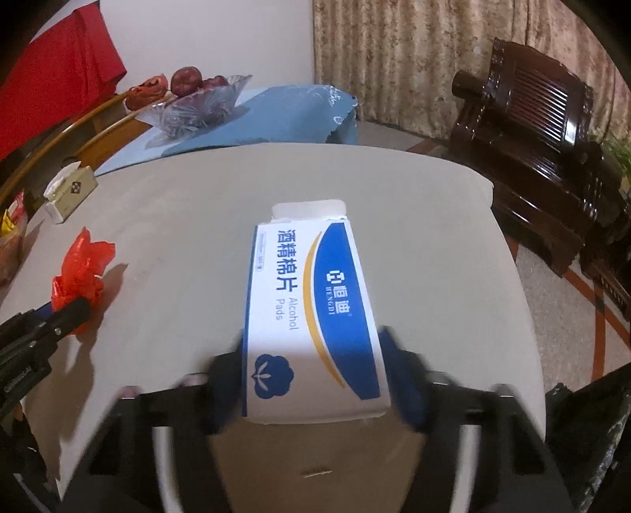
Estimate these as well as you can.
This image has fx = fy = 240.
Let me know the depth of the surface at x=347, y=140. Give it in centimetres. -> 77.9 cm
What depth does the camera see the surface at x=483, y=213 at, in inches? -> 7.4 in
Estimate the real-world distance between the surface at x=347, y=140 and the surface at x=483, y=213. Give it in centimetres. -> 72.1 cm
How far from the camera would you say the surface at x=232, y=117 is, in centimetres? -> 42.1 cm
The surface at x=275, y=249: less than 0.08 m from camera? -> Nope
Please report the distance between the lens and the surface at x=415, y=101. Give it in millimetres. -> 1435 mm
